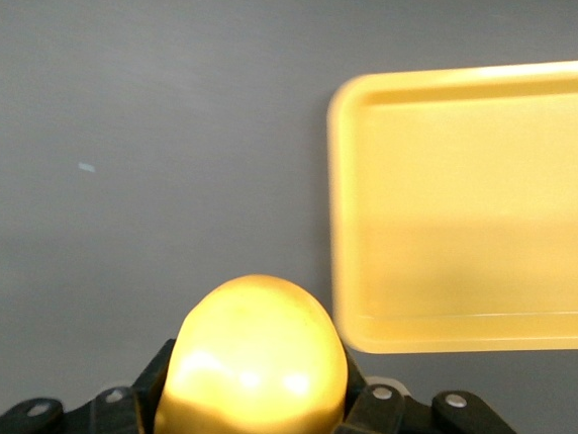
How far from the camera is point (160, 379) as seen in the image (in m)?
0.13

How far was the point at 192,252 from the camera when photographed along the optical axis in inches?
16.04

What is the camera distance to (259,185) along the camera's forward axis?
1.283 feet

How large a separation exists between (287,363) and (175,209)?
318 mm

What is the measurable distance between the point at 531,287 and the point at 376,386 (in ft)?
1.16

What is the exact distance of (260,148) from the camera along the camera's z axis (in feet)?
1.26

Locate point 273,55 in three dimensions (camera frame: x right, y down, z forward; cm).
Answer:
(-1.5, -15.1, 36.8)

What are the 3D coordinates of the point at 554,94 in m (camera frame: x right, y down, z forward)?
(0.242, -0.111, 0.361)

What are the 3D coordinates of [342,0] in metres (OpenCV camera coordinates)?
(0.048, -0.195, 0.356)

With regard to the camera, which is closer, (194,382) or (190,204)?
(194,382)

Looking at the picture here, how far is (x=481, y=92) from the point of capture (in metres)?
0.36

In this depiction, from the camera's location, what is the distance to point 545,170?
1.226ft

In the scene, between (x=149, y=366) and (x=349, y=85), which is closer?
(x=149, y=366)

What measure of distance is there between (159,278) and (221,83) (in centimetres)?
21.1

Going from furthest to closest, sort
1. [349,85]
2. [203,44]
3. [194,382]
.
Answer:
[203,44] → [349,85] → [194,382]

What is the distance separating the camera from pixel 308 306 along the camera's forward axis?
0.411ft

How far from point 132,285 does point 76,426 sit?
0.34 m

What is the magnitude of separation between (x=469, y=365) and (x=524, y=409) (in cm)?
8.1

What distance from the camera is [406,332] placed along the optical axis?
15.37 inches

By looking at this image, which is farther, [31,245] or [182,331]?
[31,245]

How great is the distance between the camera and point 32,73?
380mm

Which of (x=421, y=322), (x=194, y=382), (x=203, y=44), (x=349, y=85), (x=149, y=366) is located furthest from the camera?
(x=421, y=322)

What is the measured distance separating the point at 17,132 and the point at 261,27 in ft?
0.88
